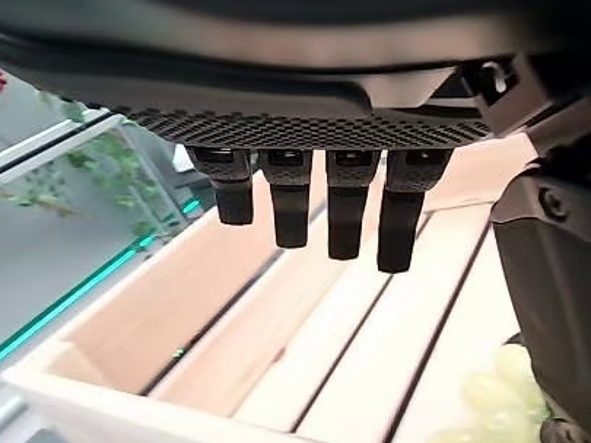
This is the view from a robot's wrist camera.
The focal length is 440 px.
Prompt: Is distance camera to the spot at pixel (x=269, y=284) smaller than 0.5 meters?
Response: yes

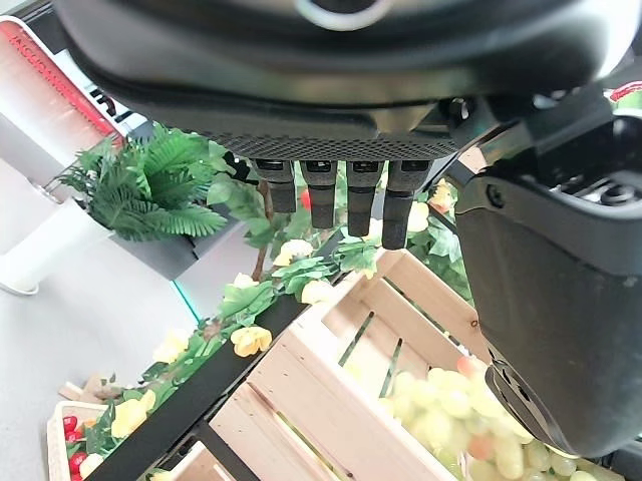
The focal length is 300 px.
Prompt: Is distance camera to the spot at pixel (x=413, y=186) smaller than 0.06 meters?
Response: no

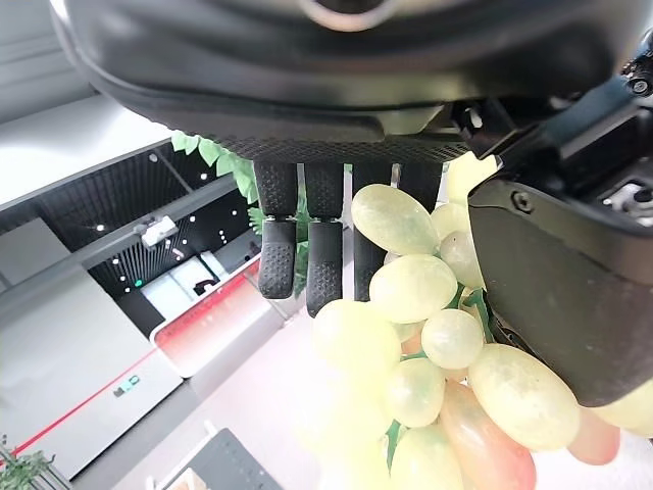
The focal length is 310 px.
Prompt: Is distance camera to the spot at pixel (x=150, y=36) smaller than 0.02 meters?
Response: no

